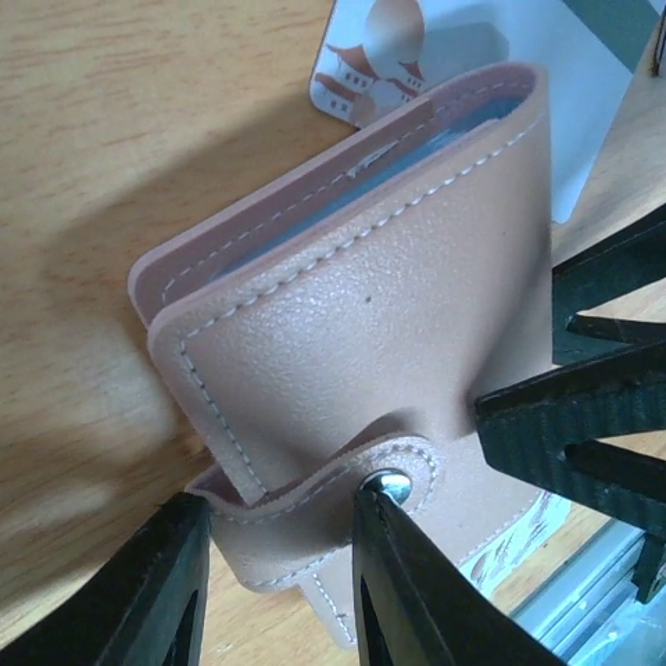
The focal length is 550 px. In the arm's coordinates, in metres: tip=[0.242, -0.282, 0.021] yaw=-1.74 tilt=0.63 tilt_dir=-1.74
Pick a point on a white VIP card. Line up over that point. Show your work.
White VIP card: pixel (387, 49)
Spot straight below the gripper: (280, 521)
Gap right in the image ≈ 0.026 m
Gap up in the image ≈ 0.074 m
Image right, in the arm's axes = (cos(yaw), sin(yaw)) = (cos(-1.74), sin(-1.74)) = (-0.168, -0.986)
Image up, in the arm's axes = (-sin(yaw), cos(yaw)) = (0.986, -0.168)
Move = gap right × image right + gap up × image up = 0.026 × (-0.168, -0.986) + 0.074 × (0.986, -0.168) = (0.069, -0.038) m
Goal = tip + move = (0.242, -0.282) + (0.069, -0.038) = (0.311, -0.320) m
Length of the move = √(0.069² + (-0.038)²) = 0.079 m
Already lined up (within 0.02 m)? 0.079 ≥ 0.02, so no
